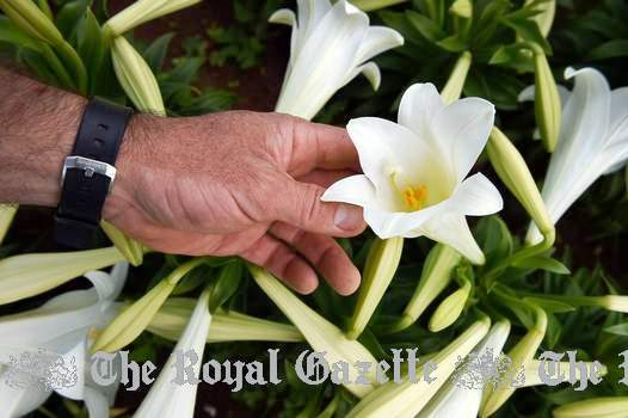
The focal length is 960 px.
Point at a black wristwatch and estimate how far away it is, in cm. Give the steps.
Location: (90, 173)
Edges: (69, 247), (109, 102)
Span in pixels = √((109 - 69)² + (247 - 102)²) = 150 px
Actual span ≈ 7.6 cm
Depth = focal length · actual span / span in pixels = 960 · 7.6 / 150 = 48.6 cm
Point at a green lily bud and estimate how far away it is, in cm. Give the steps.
Location: (220, 325)
Edges: (153, 317), (302, 336)
Span in pixels = √((302 - 153)² + (336 - 317)²) = 150 px
Actual span ≈ 8.4 cm
Depth = focal length · actual span / span in pixels = 960 · 8.4 / 150 = 53.8 cm
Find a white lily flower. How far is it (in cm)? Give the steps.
Location: (423, 170)
Edges: (406, 237), (439, 96)
Span in pixels = √((439 - 406)² + (237 - 96)²) = 145 px
Actual span ≈ 7.1 cm
Depth = focal length · actual span / span in pixels = 960 · 7.1 / 145 = 47.0 cm
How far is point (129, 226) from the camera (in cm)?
51.3
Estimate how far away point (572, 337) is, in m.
0.591
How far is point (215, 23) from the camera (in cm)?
73.1
